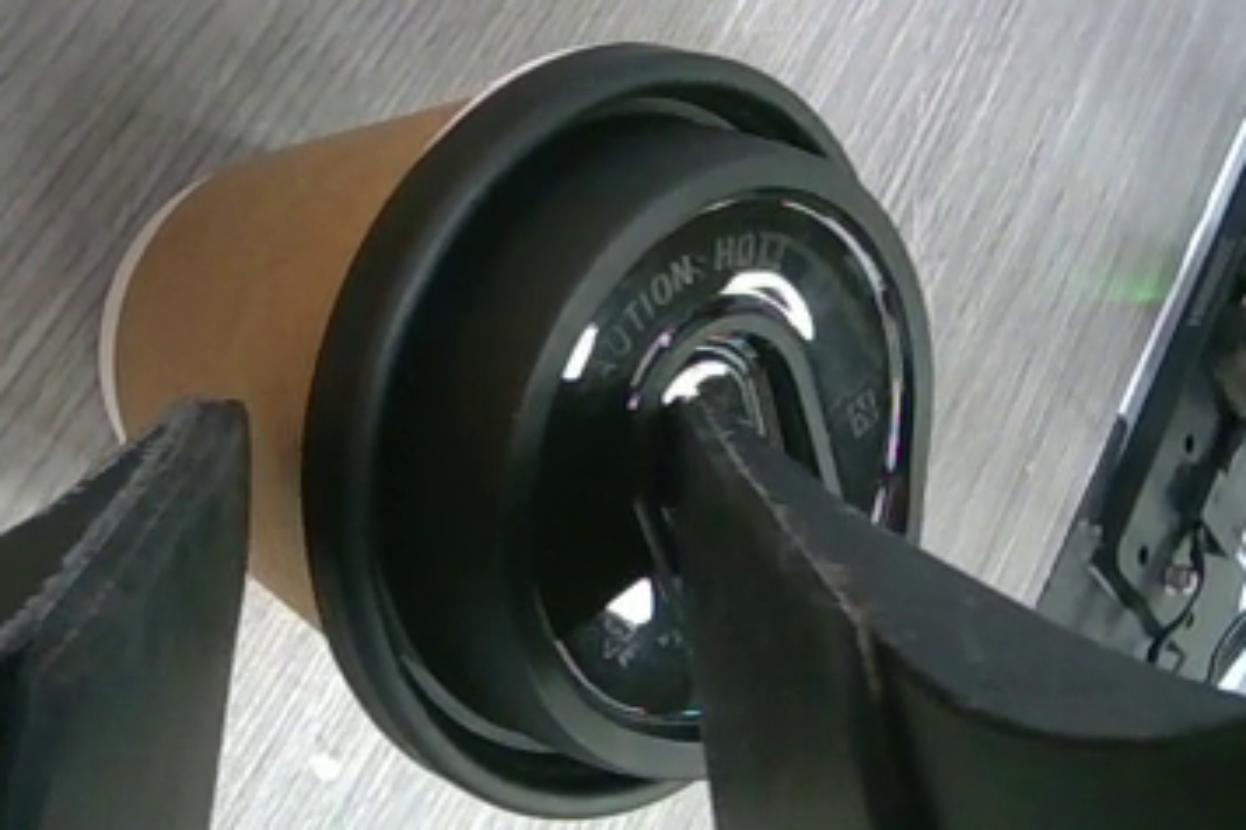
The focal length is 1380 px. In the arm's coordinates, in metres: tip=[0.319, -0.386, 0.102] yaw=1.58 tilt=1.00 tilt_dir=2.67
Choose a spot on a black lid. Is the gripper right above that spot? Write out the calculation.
Black lid: pixel (635, 236)
Where the gripper would land: (455, 431)
Error right in the image ≈ 0.007 m
Error up in the image ≈ 0.022 m
Image right, in the arm's axes = (cos(yaw), sin(yaw)) = (cos(1.58), sin(1.58)) = (-0.009, 1.000)
Image up, in the arm's axes = (-sin(yaw), cos(yaw)) = (-1.000, -0.009)
Move = error right · image right + error up · image up = 0.007 · (-0.009, 1.000) + 0.022 · (-1.000, -0.009) = (-0.022, 0.007) m
New position = tip + move = (0.319, -0.386) + (-0.022, 0.007) = (0.297, -0.379) m
Distance to move = √((-0.022)² + 0.007²) = 0.023 m
Lined up (within 0.02 m)? 0.023 ≥ 0.02, so no
